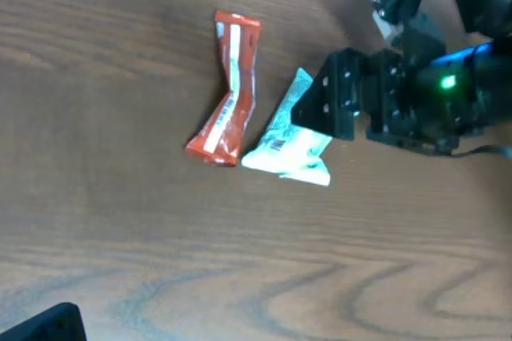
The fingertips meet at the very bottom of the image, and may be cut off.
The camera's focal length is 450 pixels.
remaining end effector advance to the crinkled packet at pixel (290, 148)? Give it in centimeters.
32.6 centimetres

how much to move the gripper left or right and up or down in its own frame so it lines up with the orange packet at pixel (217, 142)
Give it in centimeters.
7.9 centimetres to the left / 9.4 centimetres down

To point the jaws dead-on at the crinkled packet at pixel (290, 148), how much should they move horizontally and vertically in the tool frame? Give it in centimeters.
0.9 centimetres to the left / 9.9 centimetres down

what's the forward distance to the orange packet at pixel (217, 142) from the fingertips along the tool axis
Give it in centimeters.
32.8 centimetres

